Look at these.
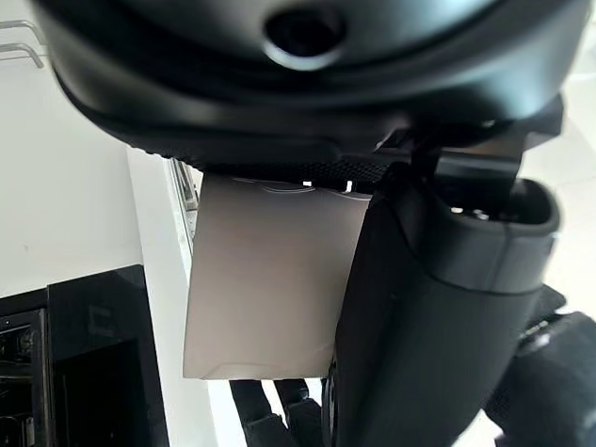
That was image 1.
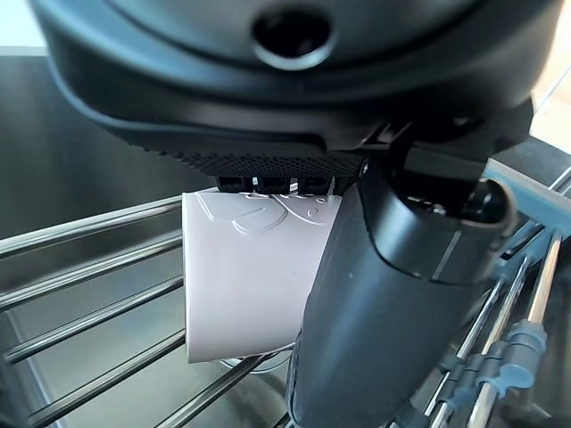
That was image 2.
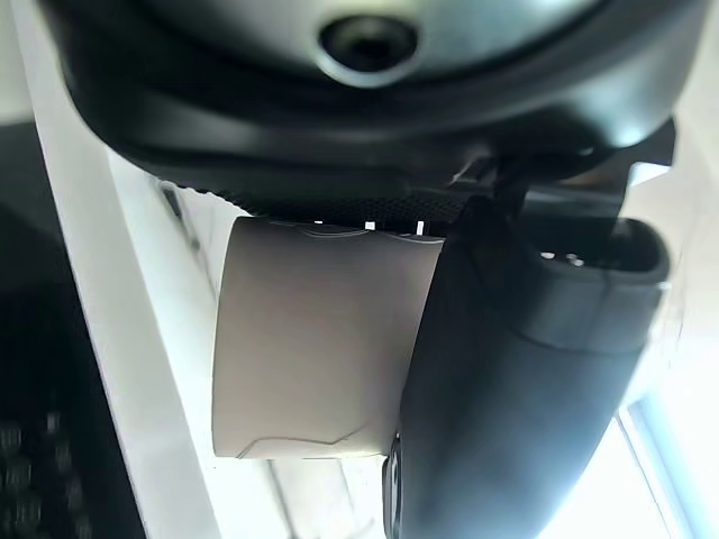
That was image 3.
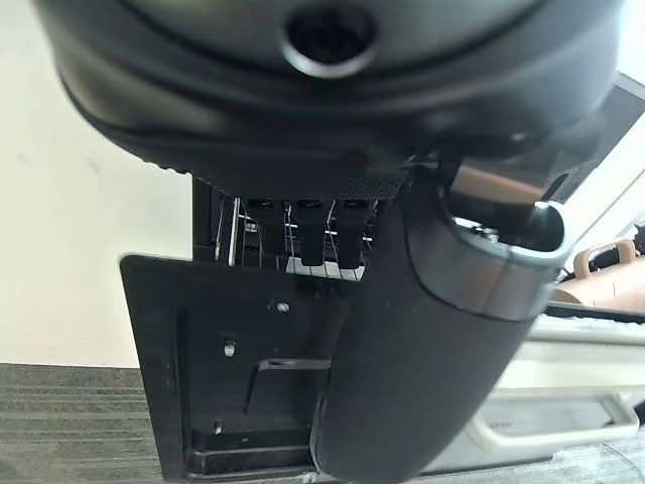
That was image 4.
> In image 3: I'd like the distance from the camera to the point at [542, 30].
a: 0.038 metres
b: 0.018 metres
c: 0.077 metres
a
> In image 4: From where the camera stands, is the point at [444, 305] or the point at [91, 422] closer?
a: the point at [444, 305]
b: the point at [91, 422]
a
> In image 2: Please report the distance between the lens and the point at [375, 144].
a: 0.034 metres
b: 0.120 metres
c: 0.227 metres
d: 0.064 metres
d
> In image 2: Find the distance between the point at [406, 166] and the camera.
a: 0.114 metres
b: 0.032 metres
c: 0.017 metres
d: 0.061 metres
d
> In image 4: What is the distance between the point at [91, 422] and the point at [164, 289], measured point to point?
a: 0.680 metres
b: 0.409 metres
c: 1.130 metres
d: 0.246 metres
a
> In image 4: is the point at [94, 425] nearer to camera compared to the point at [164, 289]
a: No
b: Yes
a
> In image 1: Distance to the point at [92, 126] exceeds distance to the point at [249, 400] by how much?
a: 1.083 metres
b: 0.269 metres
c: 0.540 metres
b
